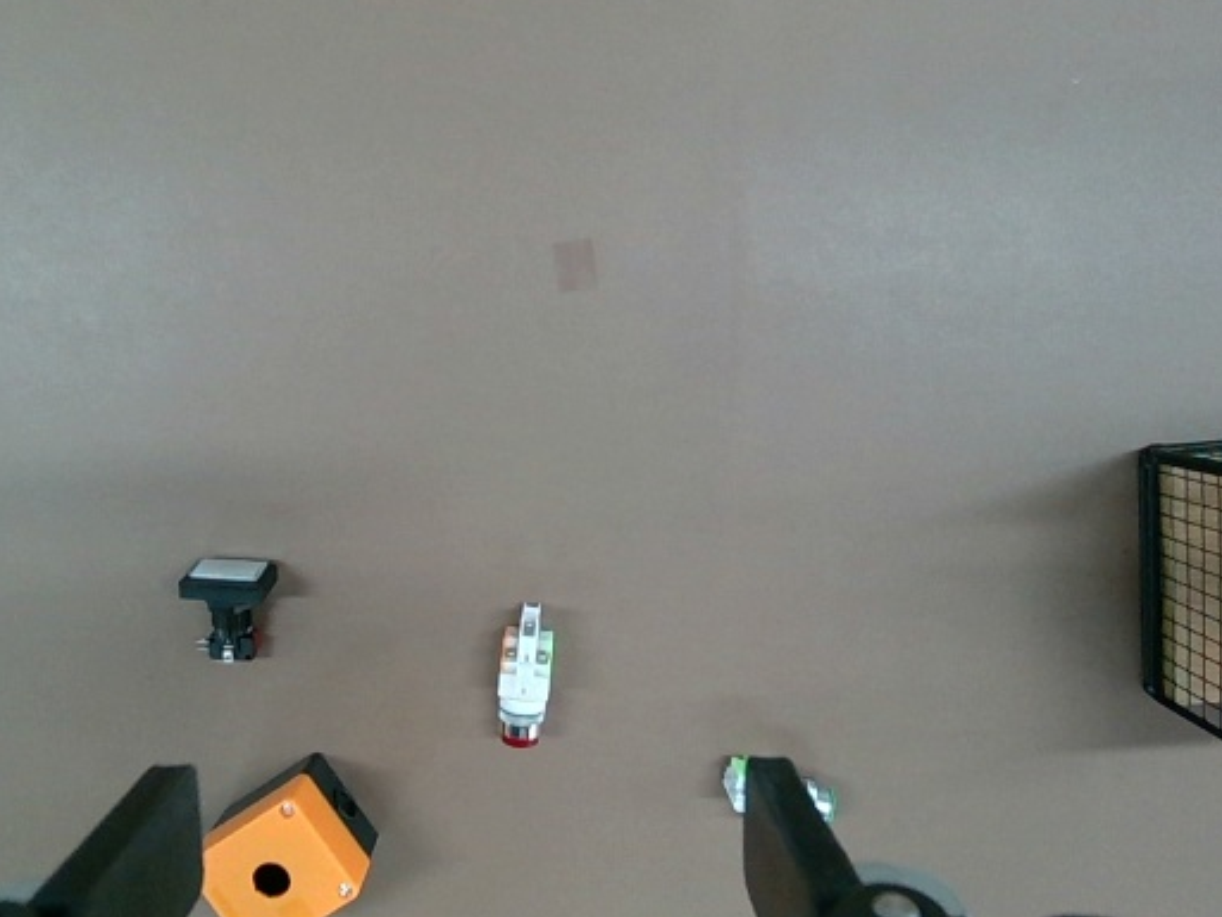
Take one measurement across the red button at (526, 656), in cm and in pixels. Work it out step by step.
Actual size ≈ 8.7 cm
Edges: (518, 746), (532, 604)
Size in the image = √((532 − 518)² + (746 − 604)²) = 143 px
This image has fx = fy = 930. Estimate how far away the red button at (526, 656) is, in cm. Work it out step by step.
Depth = focal length × actual size / size in the image = 930 × 8.7 / 143 = 56.6 cm
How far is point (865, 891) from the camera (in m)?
0.108
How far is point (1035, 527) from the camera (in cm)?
56.2
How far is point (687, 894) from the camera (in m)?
0.591
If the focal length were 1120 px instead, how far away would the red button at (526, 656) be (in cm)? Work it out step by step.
Depth = focal length × actual size / size in the image = 1120 × 8.7 / 143 = 68.1 cm
